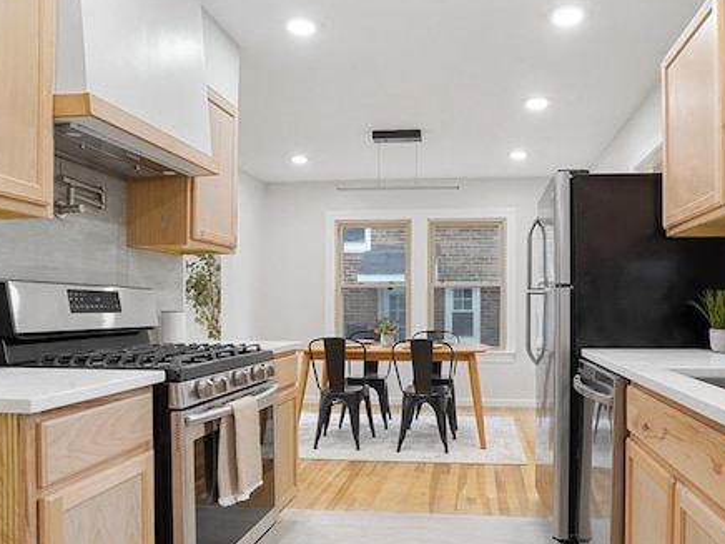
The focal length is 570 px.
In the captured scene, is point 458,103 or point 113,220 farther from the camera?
point 458,103

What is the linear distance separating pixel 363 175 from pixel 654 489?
17.1 feet

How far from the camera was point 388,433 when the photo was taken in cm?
491

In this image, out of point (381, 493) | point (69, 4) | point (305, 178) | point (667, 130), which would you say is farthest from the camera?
point (305, 178)

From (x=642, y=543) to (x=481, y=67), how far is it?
2729 mm

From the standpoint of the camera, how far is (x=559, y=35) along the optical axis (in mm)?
2946

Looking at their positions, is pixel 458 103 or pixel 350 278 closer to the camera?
pixel 458 103

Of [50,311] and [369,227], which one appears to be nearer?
[50,311]

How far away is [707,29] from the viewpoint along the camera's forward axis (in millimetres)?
1912

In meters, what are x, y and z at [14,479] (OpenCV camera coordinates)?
(-0.75, 0.45, 1.30)

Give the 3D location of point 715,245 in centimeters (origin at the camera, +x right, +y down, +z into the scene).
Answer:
(158, -12, 238)

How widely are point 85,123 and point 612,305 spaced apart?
7.00 ft

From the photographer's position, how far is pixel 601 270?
2424 millimetres

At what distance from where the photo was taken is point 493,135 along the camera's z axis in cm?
471

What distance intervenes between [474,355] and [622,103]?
7.24 ft

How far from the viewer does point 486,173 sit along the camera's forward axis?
239 inches

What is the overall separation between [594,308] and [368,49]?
1886 millimetres

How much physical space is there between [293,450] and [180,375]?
1305 mm

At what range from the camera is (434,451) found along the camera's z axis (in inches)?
168

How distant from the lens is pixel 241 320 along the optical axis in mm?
6084

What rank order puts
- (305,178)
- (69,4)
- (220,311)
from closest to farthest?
(69,4)
(220,311)
(305,178)

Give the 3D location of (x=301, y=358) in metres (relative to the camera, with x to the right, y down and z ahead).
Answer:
(-0.56, 0.83, 5.44)

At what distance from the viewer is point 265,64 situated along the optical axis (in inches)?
137
